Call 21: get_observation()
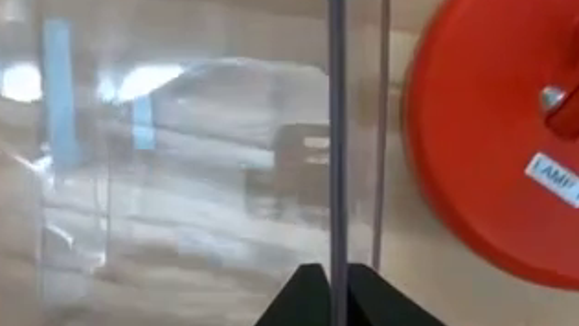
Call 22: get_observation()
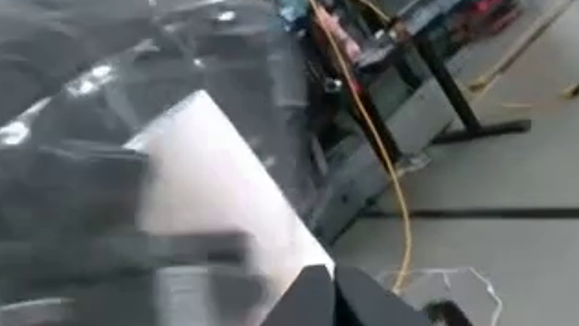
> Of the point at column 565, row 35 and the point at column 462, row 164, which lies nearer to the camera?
the point at column 462, row 164
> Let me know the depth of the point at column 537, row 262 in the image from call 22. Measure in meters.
2.349 metres
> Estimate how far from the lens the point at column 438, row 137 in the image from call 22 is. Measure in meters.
3.998 metres
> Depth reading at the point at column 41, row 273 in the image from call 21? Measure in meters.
0.288 metres
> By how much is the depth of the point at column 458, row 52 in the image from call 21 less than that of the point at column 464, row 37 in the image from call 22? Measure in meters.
5.122 metres
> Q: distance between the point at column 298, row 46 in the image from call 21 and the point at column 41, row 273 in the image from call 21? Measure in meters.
0.165 metres
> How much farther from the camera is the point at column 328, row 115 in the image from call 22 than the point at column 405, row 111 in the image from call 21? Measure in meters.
2.461 metres
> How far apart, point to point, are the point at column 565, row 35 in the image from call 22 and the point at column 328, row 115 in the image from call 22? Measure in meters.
2.518 metres
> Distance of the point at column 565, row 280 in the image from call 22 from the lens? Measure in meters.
2.165 metres
